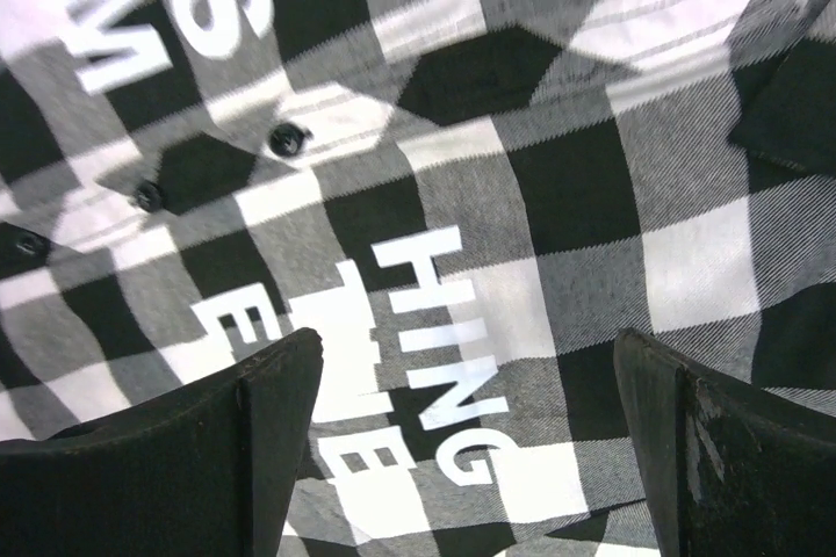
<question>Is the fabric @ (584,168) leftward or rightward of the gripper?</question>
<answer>My answer: right.</answer>
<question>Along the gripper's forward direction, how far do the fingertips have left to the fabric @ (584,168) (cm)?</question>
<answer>Around 5 cm forward.</answer>
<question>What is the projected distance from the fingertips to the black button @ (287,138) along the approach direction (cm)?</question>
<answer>Looks like 7 cm.</answer>
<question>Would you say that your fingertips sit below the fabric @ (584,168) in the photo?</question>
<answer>Yes.</answer>
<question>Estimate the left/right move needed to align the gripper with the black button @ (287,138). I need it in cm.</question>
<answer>Just about 7 cm left.</answer>
